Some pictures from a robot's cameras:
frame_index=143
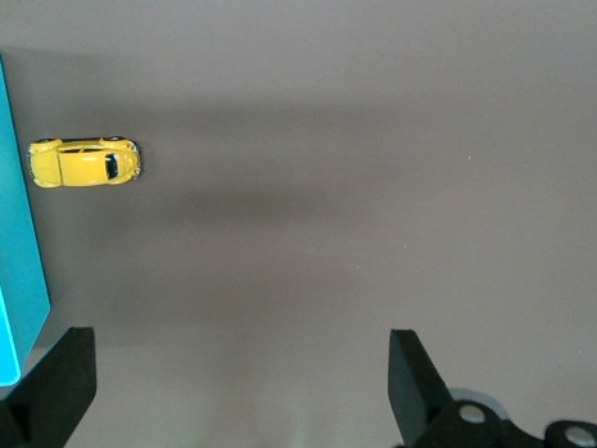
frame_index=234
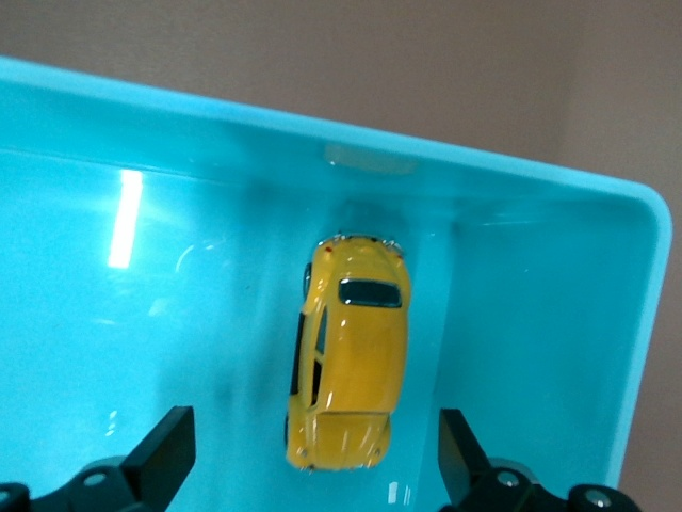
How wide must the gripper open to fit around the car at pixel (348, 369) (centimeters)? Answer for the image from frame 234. 4.4 centimeters
